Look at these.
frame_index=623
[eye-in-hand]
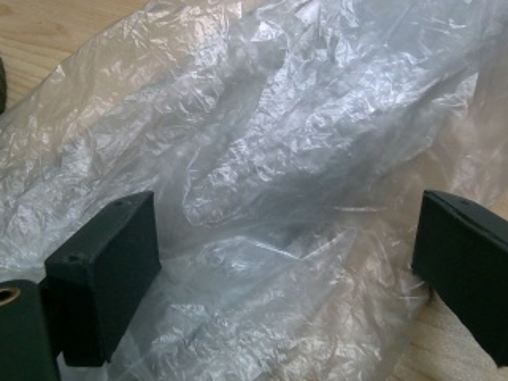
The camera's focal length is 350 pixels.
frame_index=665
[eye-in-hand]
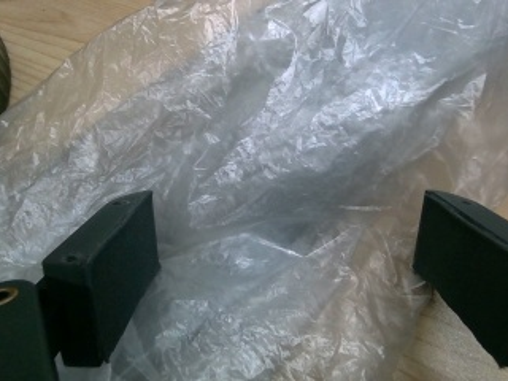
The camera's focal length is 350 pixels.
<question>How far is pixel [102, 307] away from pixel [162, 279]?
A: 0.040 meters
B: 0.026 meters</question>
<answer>B</answer>
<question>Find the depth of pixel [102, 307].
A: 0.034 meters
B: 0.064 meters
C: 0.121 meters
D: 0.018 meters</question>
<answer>B</answer>
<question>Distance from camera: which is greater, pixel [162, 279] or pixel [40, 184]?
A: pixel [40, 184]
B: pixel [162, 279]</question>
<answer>A</answer>
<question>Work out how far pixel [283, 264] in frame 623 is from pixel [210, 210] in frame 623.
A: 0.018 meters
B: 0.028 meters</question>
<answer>B</answer>
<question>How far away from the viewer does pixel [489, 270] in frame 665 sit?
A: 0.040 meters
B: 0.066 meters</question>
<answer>B</answer>
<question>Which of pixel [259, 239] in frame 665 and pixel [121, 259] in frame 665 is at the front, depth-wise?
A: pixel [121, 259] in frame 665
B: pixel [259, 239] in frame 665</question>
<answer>A</answer>
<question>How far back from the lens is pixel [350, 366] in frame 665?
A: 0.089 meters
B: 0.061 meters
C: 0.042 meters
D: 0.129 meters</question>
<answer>A</answer>
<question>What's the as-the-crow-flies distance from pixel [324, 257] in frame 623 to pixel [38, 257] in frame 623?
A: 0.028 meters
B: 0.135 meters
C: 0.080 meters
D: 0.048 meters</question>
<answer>C</answer>
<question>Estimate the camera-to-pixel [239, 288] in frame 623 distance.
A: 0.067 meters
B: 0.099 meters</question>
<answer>B</answer>
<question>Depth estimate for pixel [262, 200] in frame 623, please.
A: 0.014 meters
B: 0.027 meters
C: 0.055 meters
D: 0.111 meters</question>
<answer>D</answer>
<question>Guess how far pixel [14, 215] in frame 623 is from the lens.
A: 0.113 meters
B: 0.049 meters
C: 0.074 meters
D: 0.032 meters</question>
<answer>A</answer>
